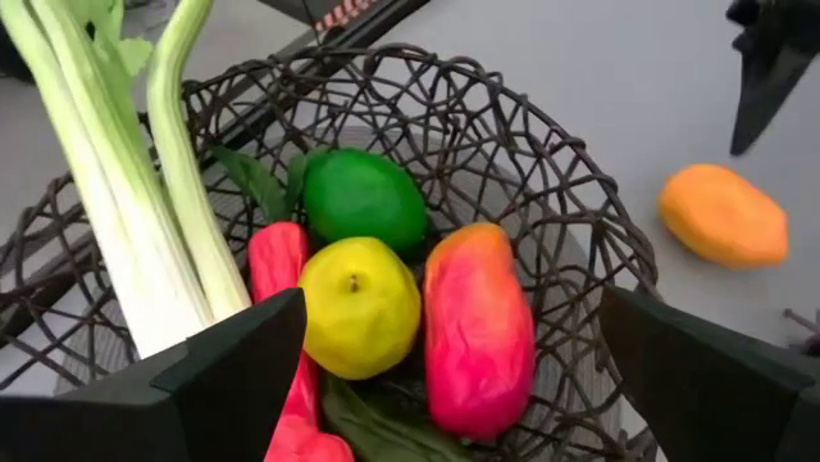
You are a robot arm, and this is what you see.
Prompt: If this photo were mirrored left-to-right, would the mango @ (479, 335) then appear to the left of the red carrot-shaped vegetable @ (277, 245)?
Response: yes

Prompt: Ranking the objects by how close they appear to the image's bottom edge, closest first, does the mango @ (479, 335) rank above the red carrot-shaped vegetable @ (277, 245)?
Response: yes

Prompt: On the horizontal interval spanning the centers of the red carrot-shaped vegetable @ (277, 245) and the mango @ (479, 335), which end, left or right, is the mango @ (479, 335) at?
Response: right

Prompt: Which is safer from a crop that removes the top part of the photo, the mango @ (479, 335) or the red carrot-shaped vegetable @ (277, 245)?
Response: the mango

